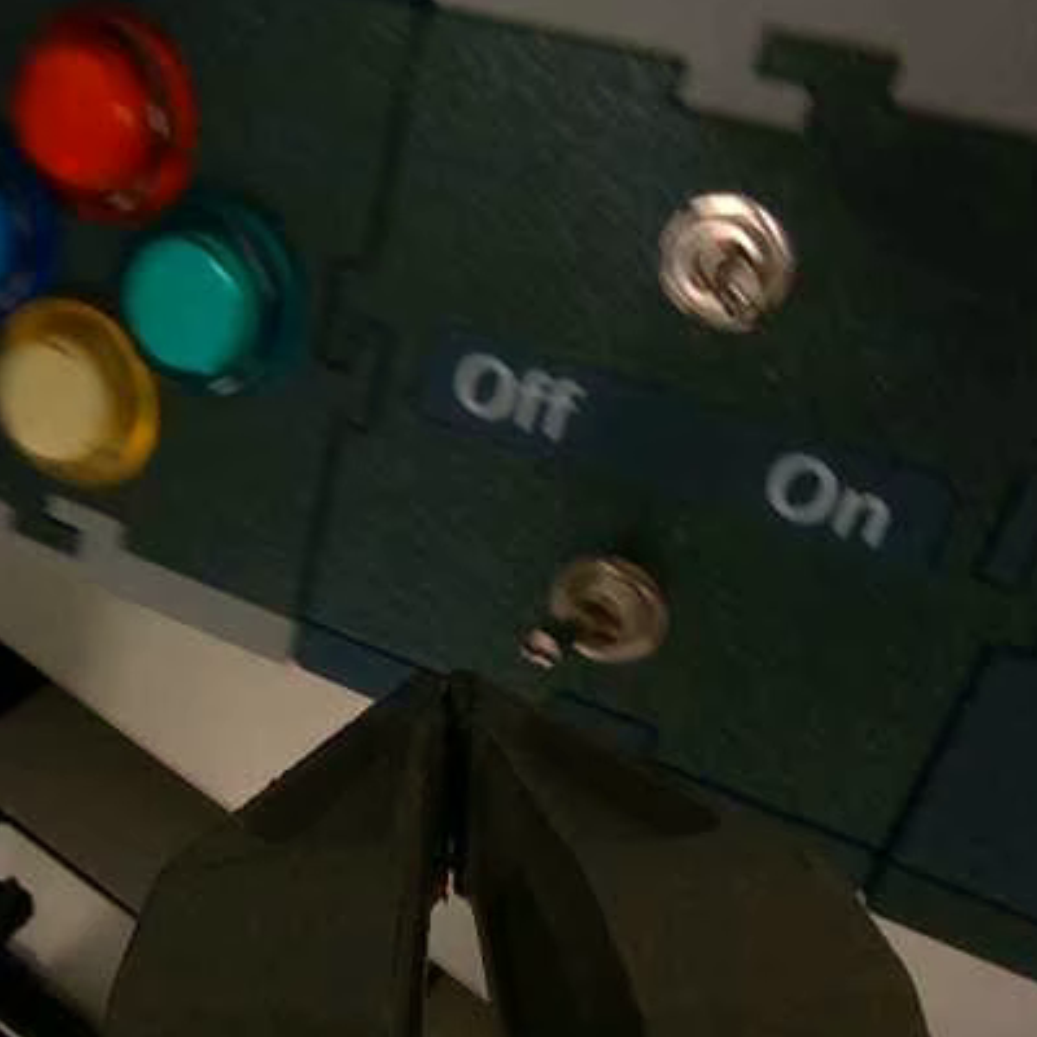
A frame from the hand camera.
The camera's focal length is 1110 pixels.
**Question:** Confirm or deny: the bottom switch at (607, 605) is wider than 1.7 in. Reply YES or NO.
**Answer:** NO

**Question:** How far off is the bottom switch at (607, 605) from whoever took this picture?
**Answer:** 6.6 in

